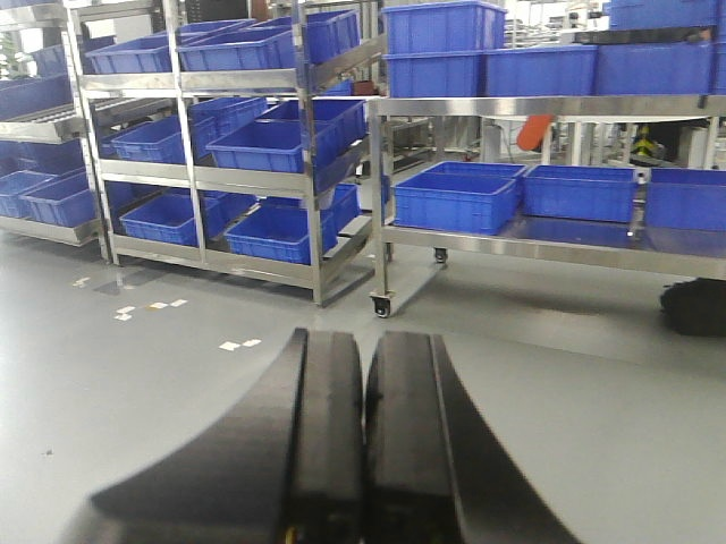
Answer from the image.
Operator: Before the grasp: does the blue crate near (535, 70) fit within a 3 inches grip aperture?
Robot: No
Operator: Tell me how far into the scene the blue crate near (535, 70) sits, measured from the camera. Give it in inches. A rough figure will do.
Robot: Roughly 72 inches
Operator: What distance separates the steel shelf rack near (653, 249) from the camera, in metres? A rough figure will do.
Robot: Roughly 1.76 metres
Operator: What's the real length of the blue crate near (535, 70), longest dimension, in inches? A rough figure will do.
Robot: Roughly 13 inches
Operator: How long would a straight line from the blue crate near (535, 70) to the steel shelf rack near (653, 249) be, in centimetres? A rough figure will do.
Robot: Roughly 68 centimetres
